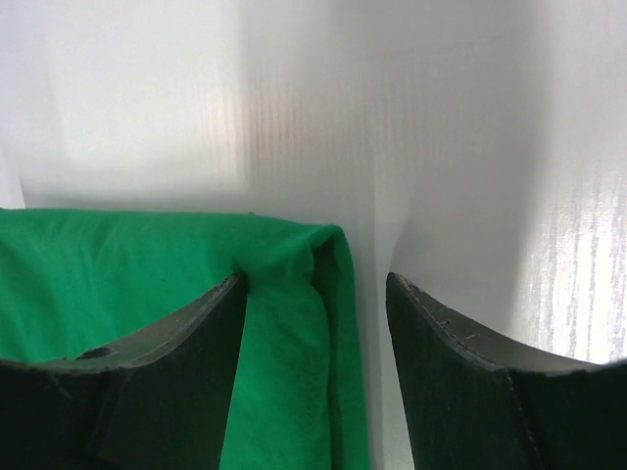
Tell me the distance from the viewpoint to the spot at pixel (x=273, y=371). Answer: 6.0 in
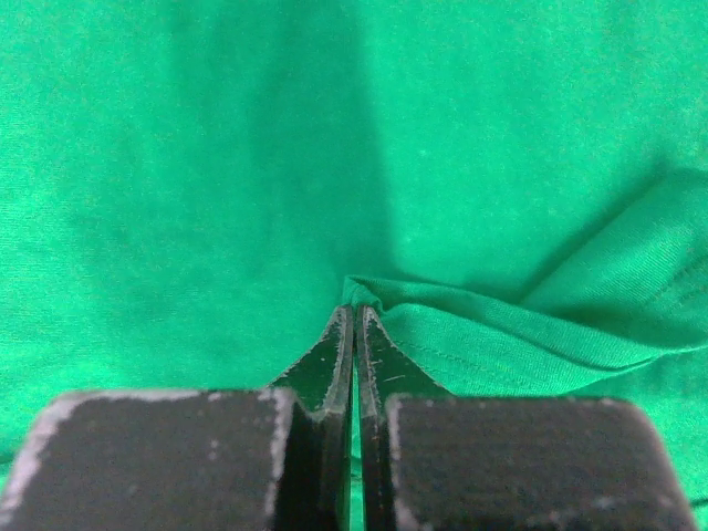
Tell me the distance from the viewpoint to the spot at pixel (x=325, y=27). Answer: 5.6 in
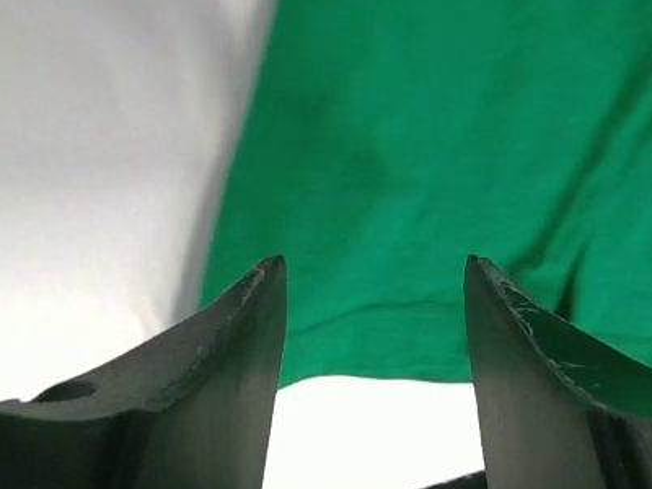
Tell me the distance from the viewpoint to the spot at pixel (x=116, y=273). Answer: 7.2 in
